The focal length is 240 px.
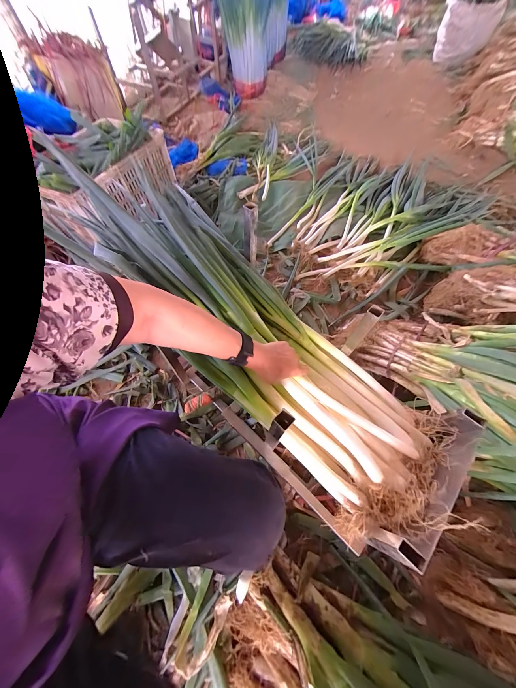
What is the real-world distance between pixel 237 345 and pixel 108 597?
65.3cm

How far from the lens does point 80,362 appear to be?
25.3 centimetres

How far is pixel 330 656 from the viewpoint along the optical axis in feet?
1.39

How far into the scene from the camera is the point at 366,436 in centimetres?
48.7

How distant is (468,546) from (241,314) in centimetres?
74.2

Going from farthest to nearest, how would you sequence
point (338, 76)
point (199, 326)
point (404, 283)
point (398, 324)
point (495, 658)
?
point (338, 76)
point (404, 283)
point (398, 324)
point (495, 658)
point (199, 326)

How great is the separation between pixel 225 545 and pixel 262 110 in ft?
8.54

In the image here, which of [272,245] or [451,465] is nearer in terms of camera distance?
[451,465]

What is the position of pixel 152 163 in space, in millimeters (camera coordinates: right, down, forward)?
(-435, -744, 988)

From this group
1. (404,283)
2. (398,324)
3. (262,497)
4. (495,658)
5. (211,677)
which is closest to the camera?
(262,497)

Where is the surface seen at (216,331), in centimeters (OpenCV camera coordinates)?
(-6.9, -2.0, 39.5)

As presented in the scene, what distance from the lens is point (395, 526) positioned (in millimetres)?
394

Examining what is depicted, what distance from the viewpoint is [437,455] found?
47.7 cm

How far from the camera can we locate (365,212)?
1.20 metres

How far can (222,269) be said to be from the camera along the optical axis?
0.56m

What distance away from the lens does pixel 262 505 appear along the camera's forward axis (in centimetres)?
29.0

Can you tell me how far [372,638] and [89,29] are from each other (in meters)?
2.78

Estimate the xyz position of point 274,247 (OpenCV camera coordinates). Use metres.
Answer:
(0.076, -0.462, 1.139)

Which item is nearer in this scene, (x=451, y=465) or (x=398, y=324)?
(x=451, y=465)

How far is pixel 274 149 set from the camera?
55.98 inches

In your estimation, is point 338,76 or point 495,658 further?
point 338,76

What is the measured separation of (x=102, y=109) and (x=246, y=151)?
2.789 feet

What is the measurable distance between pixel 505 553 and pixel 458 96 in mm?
2658
